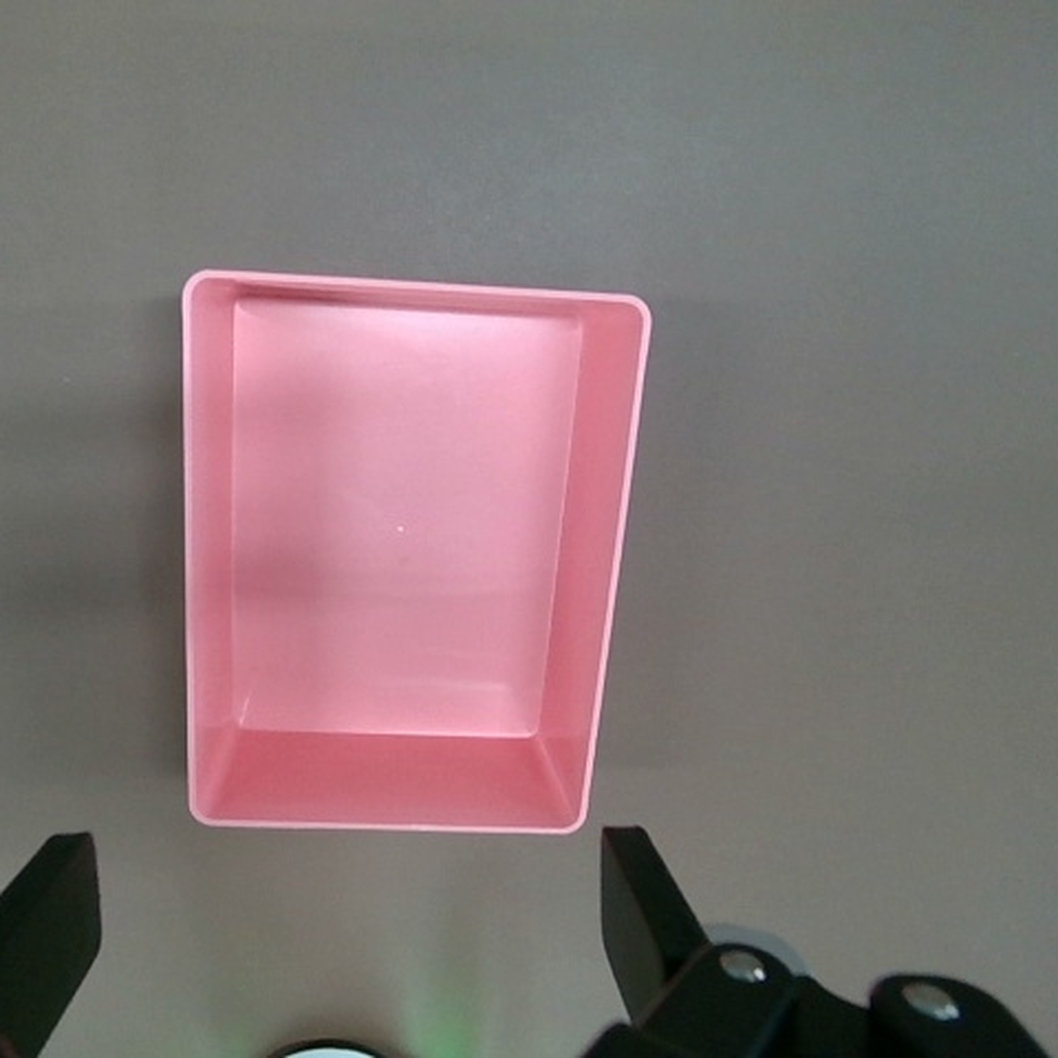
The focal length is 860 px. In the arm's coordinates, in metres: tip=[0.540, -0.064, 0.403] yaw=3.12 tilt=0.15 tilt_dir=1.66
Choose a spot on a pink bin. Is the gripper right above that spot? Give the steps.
Pink bin: at (408, 450)
Where the gripper would land: (371, 462)
Gap right in the image ≈ 0.024 m
Gap up in the image ≈ 0.008 m
Image right, in the arm's axes = (cos(yaw), sin(yaw)) = (cos(3.12), sin(3.12)) = (-1.000, 0.022)
Image up, in the arm's axes = (-sin(yaw), cos(yaw)) = (-0.022, -1.000)
Move = gap right × image right + gap up × image up = 0.024 × (-1.000, 0.022) + 0.008 × (-0.022, -1.000) = (-0.024, -0.007) m
New position = tip + move = (0.540, -0.064) + (-0.024, -0.007) = (0.516, -0.071) m
Length of the move = √((-0.024)² + (-0.007)²) = 0.025 m
Lined up (within 0.02 m)? 0.025 ≥ 0.02, so no
